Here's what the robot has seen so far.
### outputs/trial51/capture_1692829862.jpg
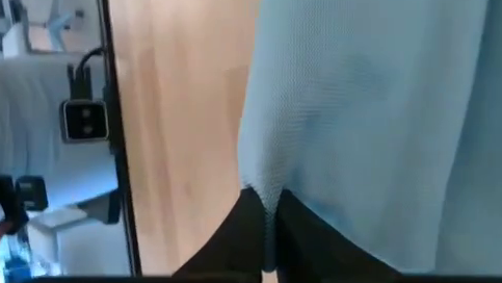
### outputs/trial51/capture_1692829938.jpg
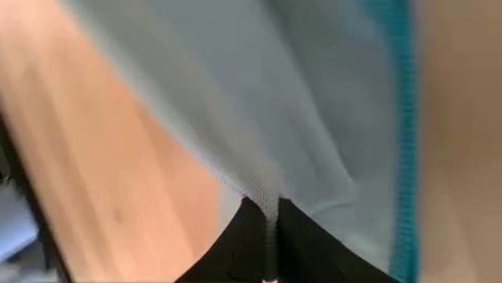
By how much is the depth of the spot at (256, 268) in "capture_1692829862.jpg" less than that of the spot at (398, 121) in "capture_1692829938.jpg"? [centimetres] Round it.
5
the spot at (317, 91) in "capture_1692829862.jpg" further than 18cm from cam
no
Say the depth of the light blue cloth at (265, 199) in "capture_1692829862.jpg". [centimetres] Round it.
10
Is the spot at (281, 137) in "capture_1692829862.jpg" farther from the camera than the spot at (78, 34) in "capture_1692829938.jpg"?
no
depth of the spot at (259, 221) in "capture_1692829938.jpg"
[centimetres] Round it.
8
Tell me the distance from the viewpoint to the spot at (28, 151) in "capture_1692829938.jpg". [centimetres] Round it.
28
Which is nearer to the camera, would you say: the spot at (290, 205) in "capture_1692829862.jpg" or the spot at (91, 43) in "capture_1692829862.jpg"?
spot at (290, 205) in "capture_1692829862.jpg"
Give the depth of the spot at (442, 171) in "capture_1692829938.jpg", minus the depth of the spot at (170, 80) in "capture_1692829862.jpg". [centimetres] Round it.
-17
